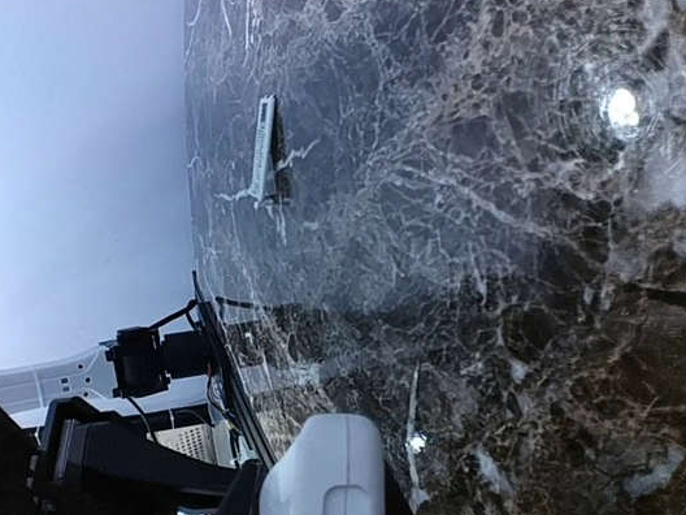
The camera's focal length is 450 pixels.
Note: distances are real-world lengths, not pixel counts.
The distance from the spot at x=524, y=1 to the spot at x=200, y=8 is 453mm.
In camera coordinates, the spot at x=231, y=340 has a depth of 442mm.
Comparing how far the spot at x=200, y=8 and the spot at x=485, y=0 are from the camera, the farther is the spot at x=200, y=8.
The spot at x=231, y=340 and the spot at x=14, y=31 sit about 601mm from each other.
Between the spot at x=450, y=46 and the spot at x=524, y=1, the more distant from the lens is the spot at x=450, y=46.
